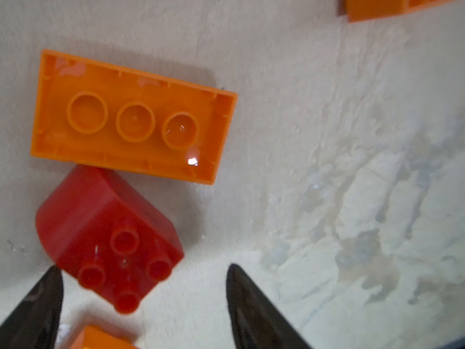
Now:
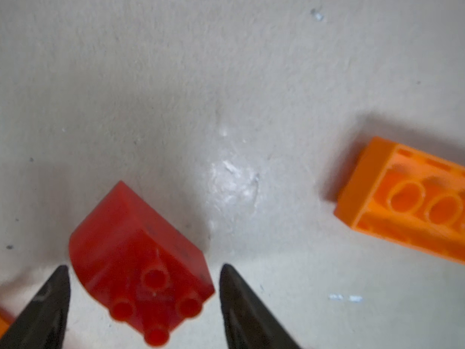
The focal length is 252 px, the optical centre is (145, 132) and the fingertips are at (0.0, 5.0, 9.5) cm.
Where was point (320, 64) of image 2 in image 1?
out of view
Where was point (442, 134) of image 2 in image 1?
[146, 47]
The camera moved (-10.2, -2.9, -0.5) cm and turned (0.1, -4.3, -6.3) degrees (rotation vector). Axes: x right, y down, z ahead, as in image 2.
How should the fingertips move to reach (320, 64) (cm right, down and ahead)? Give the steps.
In image 1: out of view, so can't triangulate
Estimated depth ≈ 8.7 cm
Right of the camera ≈ 6.1 cm
Down from the camera ≈ -2.2 cm
From the fingertips = (right, down, depth) - fingertips = (6.1, -2.2, 8.7) - (0.0, 5.0, 9.5) = (6.1, -7.2, -0.8) cm
Would the fingertips close on that exact spot? no
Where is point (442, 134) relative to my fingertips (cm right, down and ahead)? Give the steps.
In image 1: (146, 47)
Lens distortion: small
With the camera's turn undone = (146, 47) rotated by (-0.1, 4.3, 6.3) degrees = (174, 49)
Disparity in x = 174 - 442 = -268 px
Pixels from centre = 174 - 145 = 29 px
Depth = (focal length * move right - pixels from centre * move ahead) / disparity = (252 * (-10.2) - 29 * (-0.5)) / (-268) = (-2570.4 - (-14.5)) / (-268) = -2555.9 / (-268) = 9.5 cm
Right of the camera = (x - centre x) * depth / focal length = (442 - 145) * 9.5 / 252 = 11.2 cm
Down from the camera = (y - centre y) * depth / focal length = (134 - 132) * 9.5 / 252 = 0.1 cm
From the fingertips = (right, down, depth) - fingertips = (11.2, 0.1, 9.5) - (0.0, 5.0, 9.5) = (11.2, -4.9, 0.0) cm
Would the fingertips close on that exact spot? no
